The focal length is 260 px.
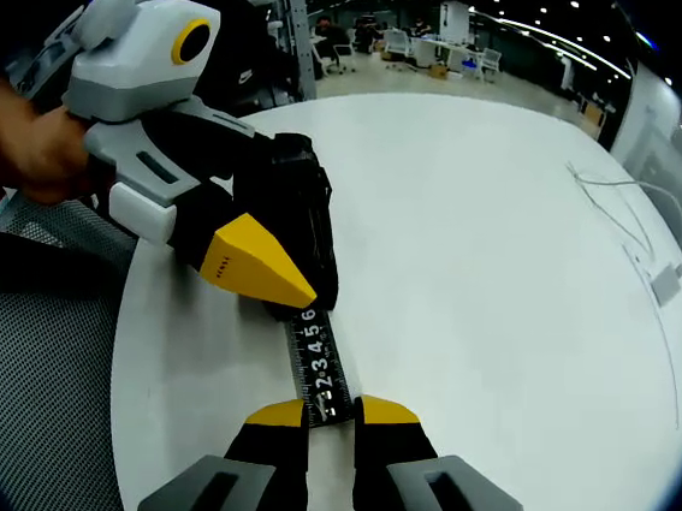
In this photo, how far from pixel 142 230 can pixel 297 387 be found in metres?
0.111

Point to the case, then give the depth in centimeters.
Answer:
[303, 201], 11.6 centimeters

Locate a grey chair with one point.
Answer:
(29,376)

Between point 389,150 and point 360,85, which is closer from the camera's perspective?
point 389,150

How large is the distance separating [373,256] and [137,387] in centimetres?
19.9

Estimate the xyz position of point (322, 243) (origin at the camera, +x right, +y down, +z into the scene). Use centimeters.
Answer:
(-0.9, -0.6, 12.5)

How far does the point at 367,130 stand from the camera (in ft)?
0.996

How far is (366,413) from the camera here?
3.36 inches

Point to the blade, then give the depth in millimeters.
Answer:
[315,356], 127 millimeters

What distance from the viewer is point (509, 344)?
0.435ft

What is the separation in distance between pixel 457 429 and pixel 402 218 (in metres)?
0.158

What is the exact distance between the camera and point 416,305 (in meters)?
0.154

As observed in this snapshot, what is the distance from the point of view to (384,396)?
12.2 centimetres

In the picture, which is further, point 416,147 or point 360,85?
point 360,85

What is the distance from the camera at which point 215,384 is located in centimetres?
12.7

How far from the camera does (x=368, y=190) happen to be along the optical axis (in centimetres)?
22.4

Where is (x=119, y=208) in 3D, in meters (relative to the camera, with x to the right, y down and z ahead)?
(-0.083, -0.020, 0.068)

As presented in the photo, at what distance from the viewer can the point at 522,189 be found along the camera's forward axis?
0.231 m

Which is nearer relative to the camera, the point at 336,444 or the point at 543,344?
the point at 336,444

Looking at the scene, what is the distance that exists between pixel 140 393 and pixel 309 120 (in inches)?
14.86
